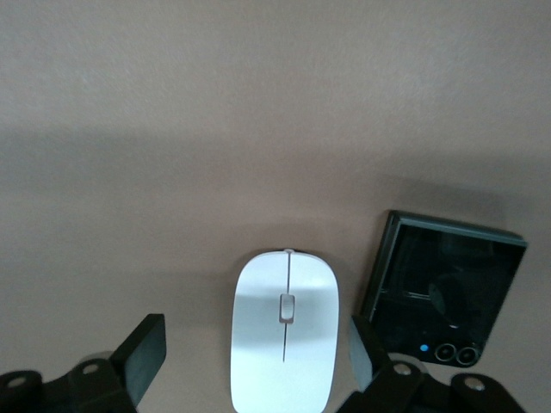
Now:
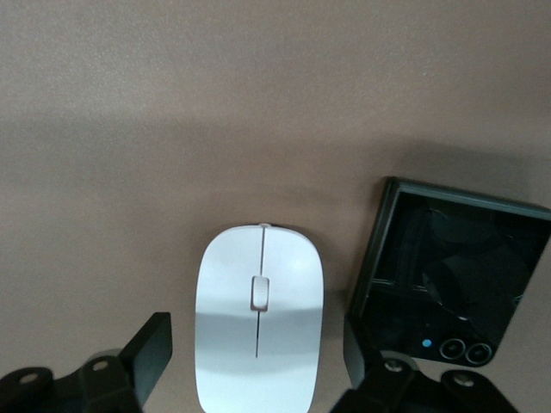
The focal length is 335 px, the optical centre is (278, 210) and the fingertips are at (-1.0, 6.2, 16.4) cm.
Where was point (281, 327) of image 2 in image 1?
[304, 336]
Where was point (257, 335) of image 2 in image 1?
[284, 343]
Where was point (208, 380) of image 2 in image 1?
[241, 382]
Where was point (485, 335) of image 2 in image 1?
[473, 340]
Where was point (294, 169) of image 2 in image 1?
[313, 204]
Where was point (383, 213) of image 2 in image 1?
[387, 241]
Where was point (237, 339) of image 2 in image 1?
[267, 347]
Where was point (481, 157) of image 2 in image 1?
[466, 194]
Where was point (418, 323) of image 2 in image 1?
[417, 331]
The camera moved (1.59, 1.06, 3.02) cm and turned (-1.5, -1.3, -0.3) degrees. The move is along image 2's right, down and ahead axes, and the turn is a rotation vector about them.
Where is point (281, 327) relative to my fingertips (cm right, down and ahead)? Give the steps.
Match in image 1: (304, 336)
Lens distortion: small
Corrected for the turn = (304, 336) rotated by (1.5, 1.3, 0.3) degrees = (311, 326)
Disparity in x = 311 − 281 = 30 px
Pixels from centre = 311 − 278 = 33 px
Depth = (focal length × move right − pixels from centre × move ahead) / disparity = (335 × 1.59 − 33 × 3.02) / 30 = (532.65 − 99.66) / 30 = 432.99 / 30 = 14.4 cm
Right of the camera = (x − centre x) × depth / focal length = (281 − 278) × 14.4 / 335 = 0.1 cm
Down from the camera = (y − centre y) × depth / focal length = (327 − 210) × 14.4 / 335 = 5.0 cm
Offset = (right, down, depth) − fingertips = (0.1, 5.0, 14.4) − (-1.0, 6.2, 16.4) = (1.1, -1.2, -2.0) cm
Would the fingertips close on that exact spot? maybe
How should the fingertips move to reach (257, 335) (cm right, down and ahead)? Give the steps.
Match in image 1: (284, 343)
Lens distortion: small
Corrected for the turn = (284, 343) rotated by (1.5, 1.3, 0.3) degrees = (291, 333)
Disparity in x = 291 − 257 = 34 px
Pixels from centre = 291 − 278 = 13 px
Depth = (focal length × move right − pixels from centre × move ahead) / disparity = (335 × 1.59 − 13 × 3.02) / 34 = (532.65 − 39.26) / 34 = 493.39 / 34 = 14.5 cm
Right of the camera = (x − centre x) × depth / focal length = (257 − 278) × 14.5 / 335 = -0.9 cm
Down from the camera = (y − centre y) × depth / focal length = (335 − 210) × 14.5 / 335 = 5.4 cm
Offset = (right, down, depth) − fingertips = (-0.9, 5.4, 14.5) − (-1.0, 6.2, 16.4) = (0.1, -0.8, -1.9) cm
Would the fingertips close on that exact spot? yes
